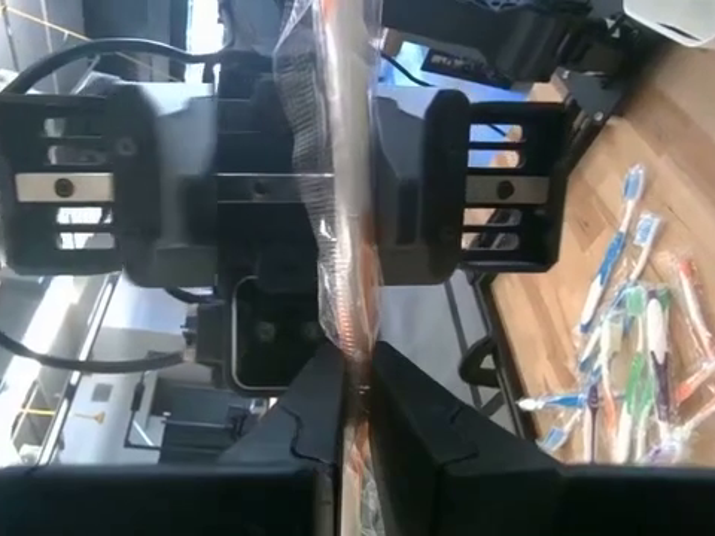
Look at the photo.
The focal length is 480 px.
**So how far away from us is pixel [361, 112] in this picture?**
9.7cm

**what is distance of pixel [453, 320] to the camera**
275.6cm

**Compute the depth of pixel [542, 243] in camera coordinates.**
17.4cm

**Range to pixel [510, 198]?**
16.7cm

